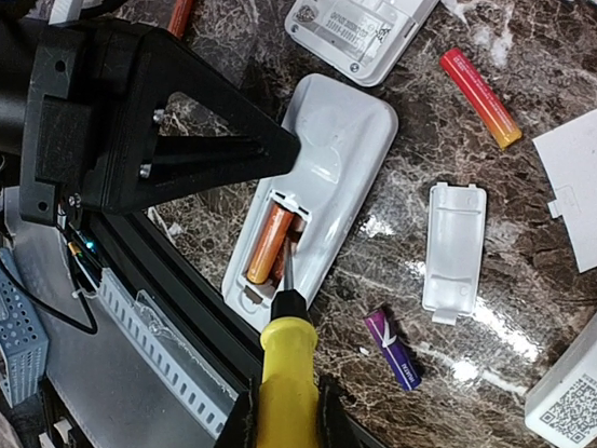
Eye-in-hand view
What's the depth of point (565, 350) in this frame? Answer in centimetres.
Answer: That's 12.6 cm.
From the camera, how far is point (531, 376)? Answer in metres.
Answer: About 0.136 m.
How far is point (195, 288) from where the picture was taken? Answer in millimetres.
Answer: Point (195, 288) sits about 242 mm away.
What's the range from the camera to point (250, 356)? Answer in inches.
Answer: Maybe 8.8 in.
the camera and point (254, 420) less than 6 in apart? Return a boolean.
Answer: true
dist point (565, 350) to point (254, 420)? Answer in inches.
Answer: Somewhere around 5.4 in.
